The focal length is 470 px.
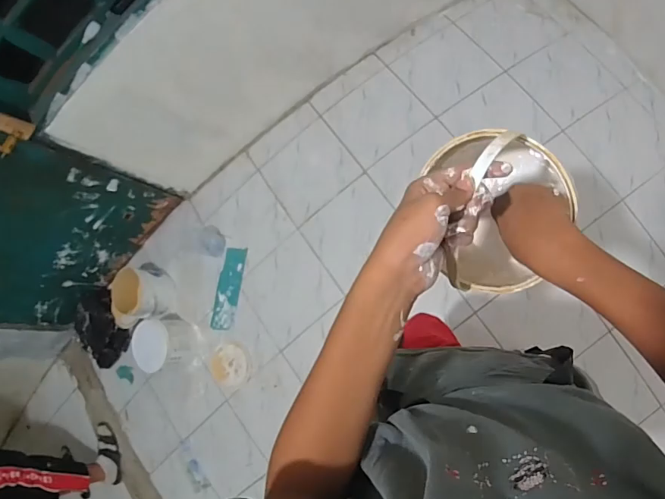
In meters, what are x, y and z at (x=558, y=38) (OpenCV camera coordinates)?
(0.728, -0.785, 1.396)

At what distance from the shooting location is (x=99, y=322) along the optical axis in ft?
6.069

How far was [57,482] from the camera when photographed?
147.2 centimetres

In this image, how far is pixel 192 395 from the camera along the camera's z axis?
5.617 ft

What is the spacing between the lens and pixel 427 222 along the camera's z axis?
0.352 metres

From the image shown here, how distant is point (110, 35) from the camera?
105.1cm

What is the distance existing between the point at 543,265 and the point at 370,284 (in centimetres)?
15.3

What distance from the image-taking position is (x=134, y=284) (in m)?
1.706

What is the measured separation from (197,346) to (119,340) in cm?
46.8

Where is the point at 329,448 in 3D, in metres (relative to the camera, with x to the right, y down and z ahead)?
(-0.007, 0.158, 0.352)

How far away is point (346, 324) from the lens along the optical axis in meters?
0.364

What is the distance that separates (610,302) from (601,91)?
1.320 meters

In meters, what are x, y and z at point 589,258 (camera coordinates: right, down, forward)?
(0.210, 0.002, 0.345)

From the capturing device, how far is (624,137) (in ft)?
4.144

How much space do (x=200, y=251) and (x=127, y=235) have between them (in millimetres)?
356

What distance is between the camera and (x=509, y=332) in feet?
4.523
